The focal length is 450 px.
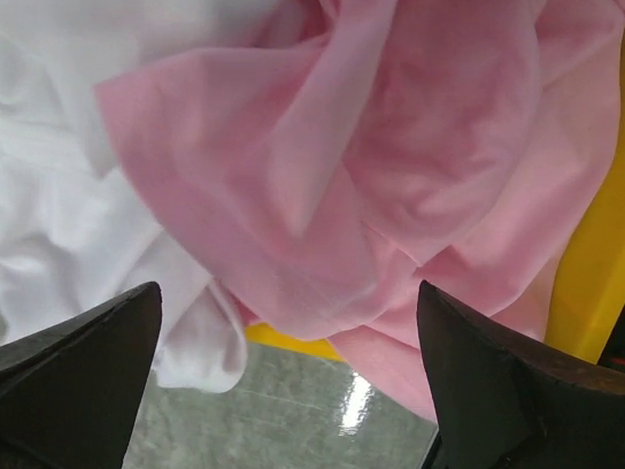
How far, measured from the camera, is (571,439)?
0.064 m

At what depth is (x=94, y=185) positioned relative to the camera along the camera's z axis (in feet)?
0.594

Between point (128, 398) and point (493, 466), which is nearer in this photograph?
point (493, 466)

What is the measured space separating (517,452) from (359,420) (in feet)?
0.823

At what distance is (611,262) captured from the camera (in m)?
0.208

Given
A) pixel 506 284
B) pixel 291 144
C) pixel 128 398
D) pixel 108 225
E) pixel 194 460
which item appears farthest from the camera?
pixel 194 460

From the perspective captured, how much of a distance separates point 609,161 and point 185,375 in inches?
8.71

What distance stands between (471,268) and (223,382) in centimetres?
13.2

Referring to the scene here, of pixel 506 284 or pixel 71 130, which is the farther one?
pixel 506 284

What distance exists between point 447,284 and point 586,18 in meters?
0.127

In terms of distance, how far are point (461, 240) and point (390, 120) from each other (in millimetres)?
75

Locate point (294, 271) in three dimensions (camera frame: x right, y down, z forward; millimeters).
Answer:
(-6, 13, 161)

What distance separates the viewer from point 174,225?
0.142m

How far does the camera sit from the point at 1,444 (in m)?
0.071

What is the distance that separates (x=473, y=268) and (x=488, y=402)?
141mm

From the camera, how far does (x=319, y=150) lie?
0.149m

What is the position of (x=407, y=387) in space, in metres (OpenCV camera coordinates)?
(0.045, 0.073, 0.213)

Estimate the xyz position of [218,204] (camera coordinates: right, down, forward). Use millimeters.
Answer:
(-31, -10, 147)

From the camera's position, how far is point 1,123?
176 mm

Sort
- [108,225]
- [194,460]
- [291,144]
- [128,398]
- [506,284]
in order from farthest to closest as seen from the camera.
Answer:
[194,460]
[506,284]
[108,225]
[291,144]
[128,398]

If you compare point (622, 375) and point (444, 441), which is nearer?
point (622, 375)

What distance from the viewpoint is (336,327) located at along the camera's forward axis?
0.174m

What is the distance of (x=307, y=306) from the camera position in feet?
0.543
